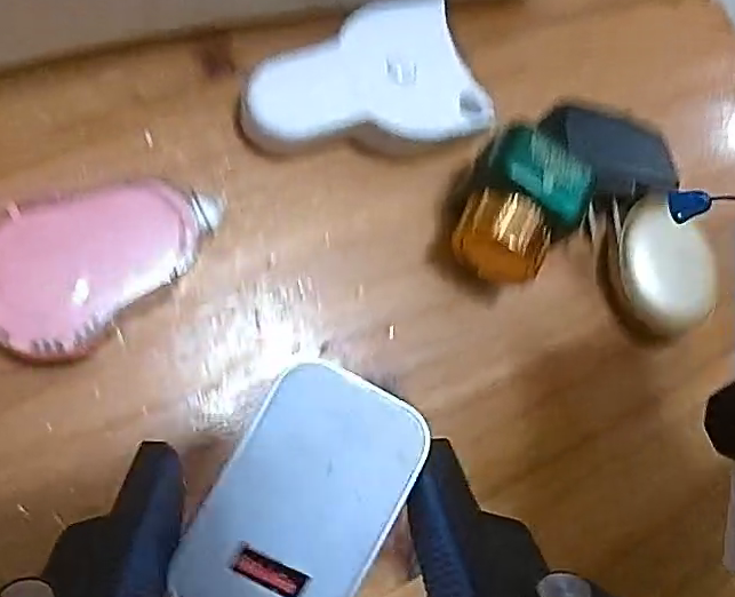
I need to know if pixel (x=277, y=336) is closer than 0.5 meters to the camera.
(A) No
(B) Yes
B
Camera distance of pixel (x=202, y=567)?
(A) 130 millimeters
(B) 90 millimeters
B
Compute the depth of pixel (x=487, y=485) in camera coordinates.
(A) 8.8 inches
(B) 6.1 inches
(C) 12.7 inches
A
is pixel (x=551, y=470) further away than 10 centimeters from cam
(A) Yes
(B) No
A
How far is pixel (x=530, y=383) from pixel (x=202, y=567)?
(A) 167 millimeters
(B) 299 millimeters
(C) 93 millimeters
A
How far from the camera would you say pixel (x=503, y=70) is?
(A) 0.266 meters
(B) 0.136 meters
A
